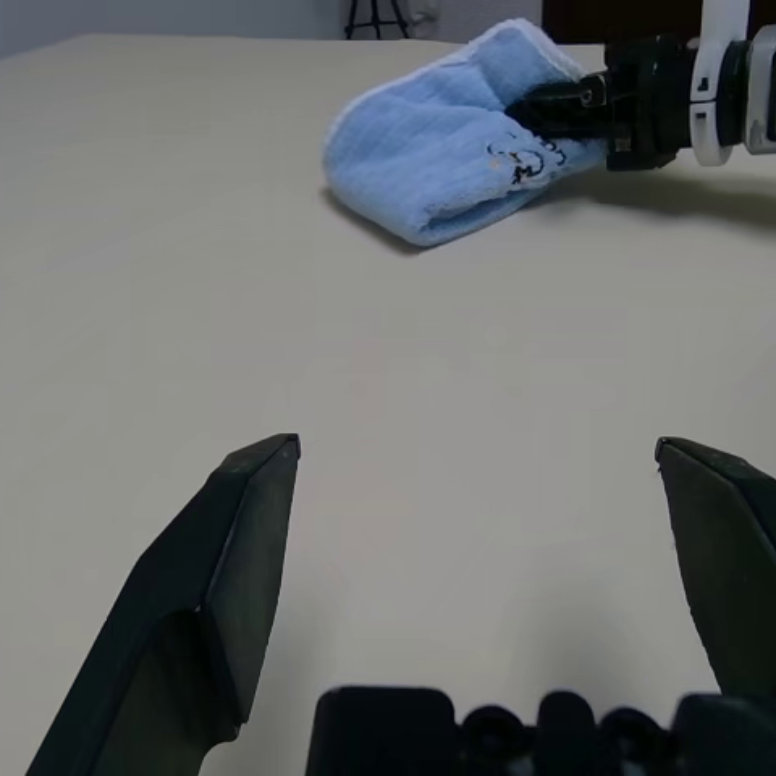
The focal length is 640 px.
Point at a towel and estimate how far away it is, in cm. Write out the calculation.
Pixel: (425, 157)
Edge pixels: (425, 68), (503, 217)
Span in the image = √((503 - 425)² + (217 - 68)²) = 168 px
Actual span ≈ 9.4 cm
Depth = focal length × actual span / span in the image = 640 × 9.4 / 168 = 35.8 cm
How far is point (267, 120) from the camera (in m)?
0.523
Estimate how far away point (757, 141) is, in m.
0.304
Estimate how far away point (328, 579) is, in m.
0.197
